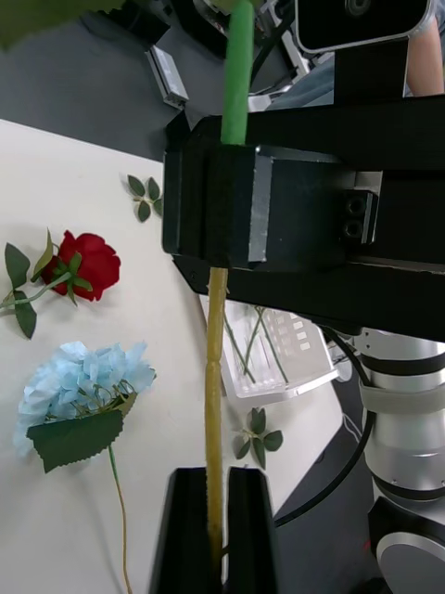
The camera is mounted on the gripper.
### Find the distance between pixel (169,57) and the camera. Use m.
approximately 2.51 metres

### How far away from the viewer does pixel (60,280) sit in m?
approximately 0.46 metres

### What's the distance from my viewpoint to pixel (367,174) in m?
approximately 0.11 metres

### how far is pixel (345,587) from pixel (367,174) in real life
Use m.
approximately 2.60 metres

